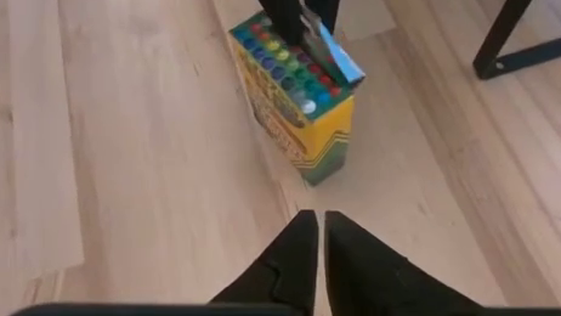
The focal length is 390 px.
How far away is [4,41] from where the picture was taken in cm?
35.2

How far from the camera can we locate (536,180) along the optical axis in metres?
0.258

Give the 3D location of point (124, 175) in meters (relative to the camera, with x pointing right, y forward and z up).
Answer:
(-0.114, 0.289, -0.013)

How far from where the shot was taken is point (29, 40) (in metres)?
0.350

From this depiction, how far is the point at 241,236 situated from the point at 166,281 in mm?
56

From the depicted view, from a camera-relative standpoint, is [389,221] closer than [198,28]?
Yes

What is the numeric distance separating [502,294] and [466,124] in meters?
0.116

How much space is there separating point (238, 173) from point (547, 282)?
0.683 feet

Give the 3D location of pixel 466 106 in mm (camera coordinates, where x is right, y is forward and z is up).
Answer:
(136, 283, 38)

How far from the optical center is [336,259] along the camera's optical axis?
0.277 feet

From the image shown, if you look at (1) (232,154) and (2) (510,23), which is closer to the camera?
(2) (510,23)

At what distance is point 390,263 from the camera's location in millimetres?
73

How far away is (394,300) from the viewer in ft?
0.196

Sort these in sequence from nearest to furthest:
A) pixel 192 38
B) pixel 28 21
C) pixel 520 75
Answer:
pixel 520 75
pixel 192 38
pixel 28 21

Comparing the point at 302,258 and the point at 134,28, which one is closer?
the point at 302,258

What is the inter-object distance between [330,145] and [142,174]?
0.145m

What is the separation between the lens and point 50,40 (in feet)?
1.140

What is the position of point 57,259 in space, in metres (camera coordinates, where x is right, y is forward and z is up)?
(-0.153, 0.270, -0.069)

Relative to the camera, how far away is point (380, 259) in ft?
0.243

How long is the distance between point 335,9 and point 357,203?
0.127 meters

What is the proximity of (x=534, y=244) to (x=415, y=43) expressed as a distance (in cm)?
16.8

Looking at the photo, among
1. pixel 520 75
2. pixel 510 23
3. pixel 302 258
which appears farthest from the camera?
pixel 520 75

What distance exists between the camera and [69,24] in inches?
13.86
